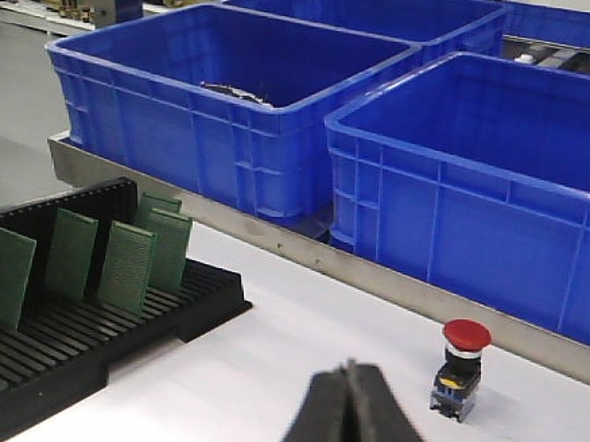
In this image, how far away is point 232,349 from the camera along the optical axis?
615 millimetres

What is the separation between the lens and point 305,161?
77.9 cm

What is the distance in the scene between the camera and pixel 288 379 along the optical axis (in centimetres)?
58.0

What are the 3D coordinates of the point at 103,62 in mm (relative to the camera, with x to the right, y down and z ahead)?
(-242, -200, 866)

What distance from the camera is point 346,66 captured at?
100.7cm

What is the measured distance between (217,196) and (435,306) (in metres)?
0.320

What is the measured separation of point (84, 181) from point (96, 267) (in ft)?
1.277

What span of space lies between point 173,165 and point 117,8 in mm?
332

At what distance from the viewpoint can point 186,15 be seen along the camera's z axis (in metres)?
1.116

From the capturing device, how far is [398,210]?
676 mm

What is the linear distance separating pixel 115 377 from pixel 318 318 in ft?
0.680

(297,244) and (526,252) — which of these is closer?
(526,252)

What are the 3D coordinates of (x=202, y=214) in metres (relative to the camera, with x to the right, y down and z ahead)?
(-0.118, -0.008, 0.863)

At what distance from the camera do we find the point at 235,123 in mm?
763

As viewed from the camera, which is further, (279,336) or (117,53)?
(117,53)

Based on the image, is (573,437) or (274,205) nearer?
(573,437)

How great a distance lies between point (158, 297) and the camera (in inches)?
24.54

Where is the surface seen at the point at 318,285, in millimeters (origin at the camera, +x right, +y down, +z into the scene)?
(26, 72, 740)

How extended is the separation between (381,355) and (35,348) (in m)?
0.300

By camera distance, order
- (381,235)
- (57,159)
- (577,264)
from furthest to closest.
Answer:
(57,159)
(381,235)
(577,264)

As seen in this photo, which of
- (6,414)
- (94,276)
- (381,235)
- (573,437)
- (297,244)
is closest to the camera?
(6,414)

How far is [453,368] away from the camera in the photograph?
1.741 feet

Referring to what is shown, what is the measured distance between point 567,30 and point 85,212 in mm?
1808
